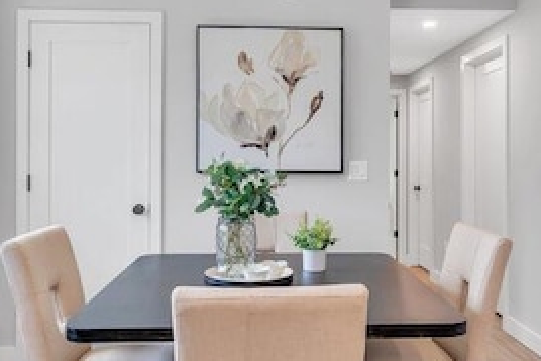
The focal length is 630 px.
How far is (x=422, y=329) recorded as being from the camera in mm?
1685

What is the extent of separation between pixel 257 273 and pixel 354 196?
5.40 ft

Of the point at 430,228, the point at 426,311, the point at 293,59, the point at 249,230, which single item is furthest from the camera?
the point at 430,228

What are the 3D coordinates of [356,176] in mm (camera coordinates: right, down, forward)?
(510, -25, 3715)

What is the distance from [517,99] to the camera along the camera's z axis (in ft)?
13.7

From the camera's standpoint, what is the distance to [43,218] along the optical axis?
12.1ft

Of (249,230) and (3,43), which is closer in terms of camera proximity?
(249,230)

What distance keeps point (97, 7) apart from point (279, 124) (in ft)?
4.09

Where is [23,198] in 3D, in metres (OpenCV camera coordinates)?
(-1.42, 0.10, 3.65)

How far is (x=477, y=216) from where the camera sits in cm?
498

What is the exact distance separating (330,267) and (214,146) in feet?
4.32

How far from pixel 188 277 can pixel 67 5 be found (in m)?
2.06

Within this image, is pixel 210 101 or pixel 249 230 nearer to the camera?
pixel 249 230

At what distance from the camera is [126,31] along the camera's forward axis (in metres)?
3.66

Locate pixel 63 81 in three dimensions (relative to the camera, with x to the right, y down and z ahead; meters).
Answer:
(-1.19, -0.57, 3.67)

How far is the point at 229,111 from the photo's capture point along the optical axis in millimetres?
3630

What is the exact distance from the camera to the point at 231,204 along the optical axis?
82.1 inches

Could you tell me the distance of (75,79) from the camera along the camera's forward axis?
3.67 meters

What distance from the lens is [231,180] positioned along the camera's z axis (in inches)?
82.2

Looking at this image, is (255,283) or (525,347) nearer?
(255,283)

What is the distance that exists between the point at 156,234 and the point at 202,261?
3.17 ft

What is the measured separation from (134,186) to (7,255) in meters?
1.69

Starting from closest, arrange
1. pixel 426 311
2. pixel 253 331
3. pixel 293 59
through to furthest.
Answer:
pixel 253 331 → pixel 426 311 → pixel 293 59
